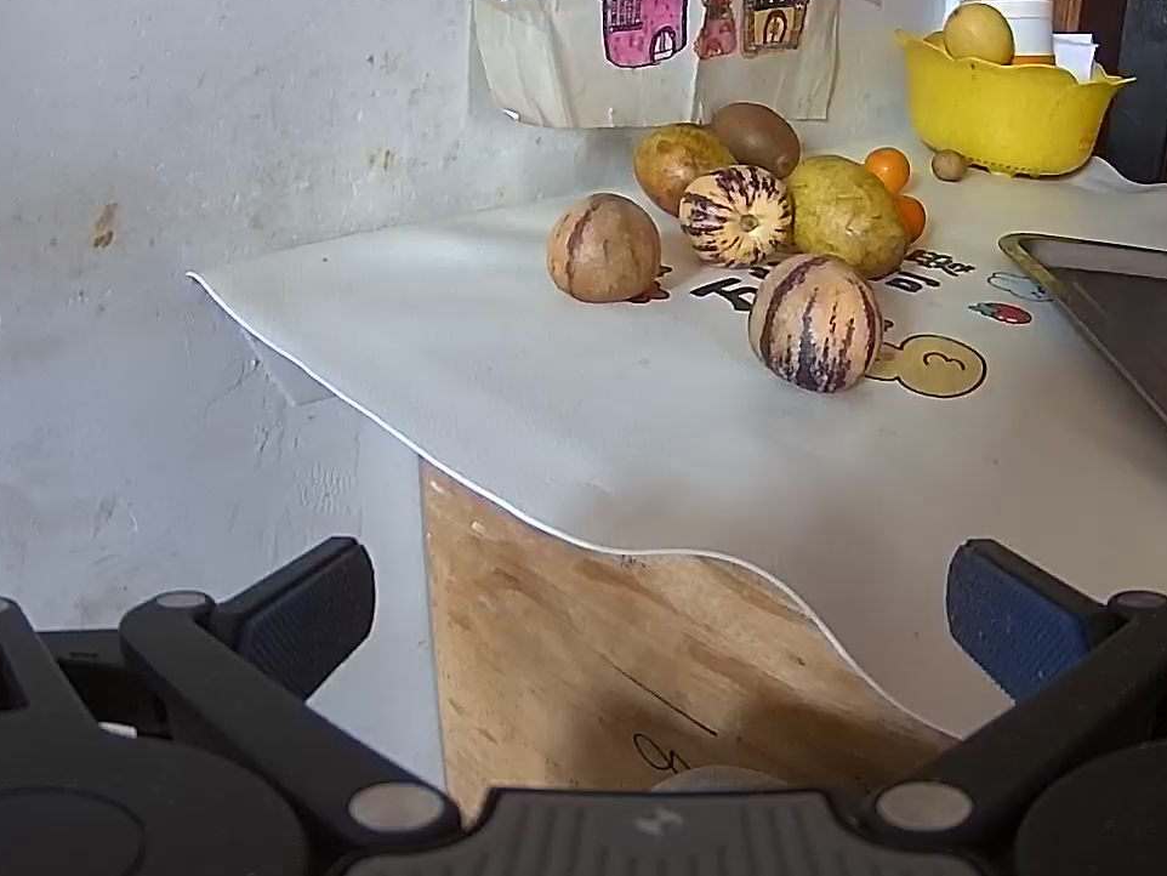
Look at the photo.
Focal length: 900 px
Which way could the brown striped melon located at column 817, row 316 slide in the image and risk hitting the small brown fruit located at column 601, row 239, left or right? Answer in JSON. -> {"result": "left"}
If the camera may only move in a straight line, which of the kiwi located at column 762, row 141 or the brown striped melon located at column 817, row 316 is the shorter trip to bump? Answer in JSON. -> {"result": "the brown striped melon"}
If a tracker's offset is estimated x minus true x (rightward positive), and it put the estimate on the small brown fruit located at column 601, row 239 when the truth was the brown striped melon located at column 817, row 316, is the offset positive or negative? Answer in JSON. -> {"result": "negative"}
